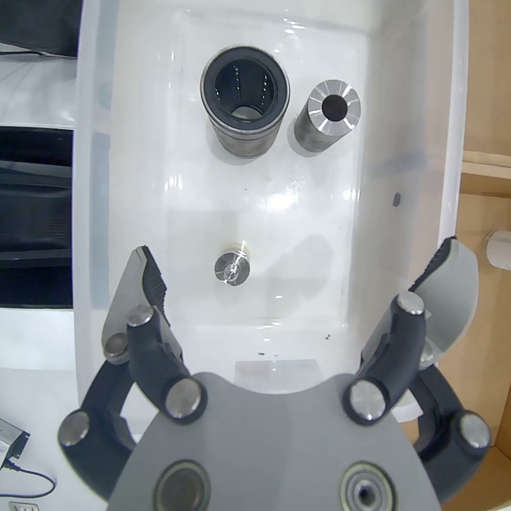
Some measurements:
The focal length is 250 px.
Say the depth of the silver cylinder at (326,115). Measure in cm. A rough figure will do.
17

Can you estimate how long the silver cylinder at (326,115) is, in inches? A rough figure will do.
2

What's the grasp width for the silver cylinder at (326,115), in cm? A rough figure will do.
4

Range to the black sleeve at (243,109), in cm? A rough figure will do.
20

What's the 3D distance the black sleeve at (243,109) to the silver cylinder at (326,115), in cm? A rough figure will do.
7

